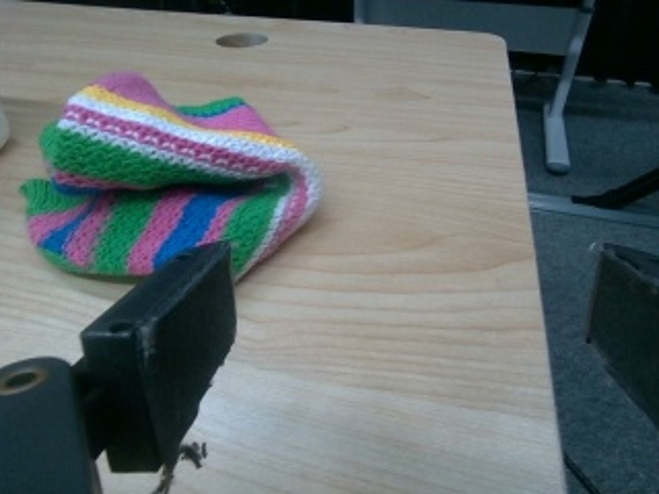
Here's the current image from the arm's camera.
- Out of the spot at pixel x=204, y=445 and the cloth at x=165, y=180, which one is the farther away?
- The cloth at x=165, y=180 is the more distant one.
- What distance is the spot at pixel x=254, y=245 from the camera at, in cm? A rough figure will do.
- Somewhere near 18 centimeters.
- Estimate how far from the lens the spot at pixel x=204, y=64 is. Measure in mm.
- Its depth is about 384 millimeters.
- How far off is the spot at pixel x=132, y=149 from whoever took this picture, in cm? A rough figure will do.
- 17 centimeters or so.
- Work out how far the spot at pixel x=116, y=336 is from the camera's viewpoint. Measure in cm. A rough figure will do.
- About 6 centimeters from the camera.
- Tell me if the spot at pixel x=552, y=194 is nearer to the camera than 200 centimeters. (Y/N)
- Y
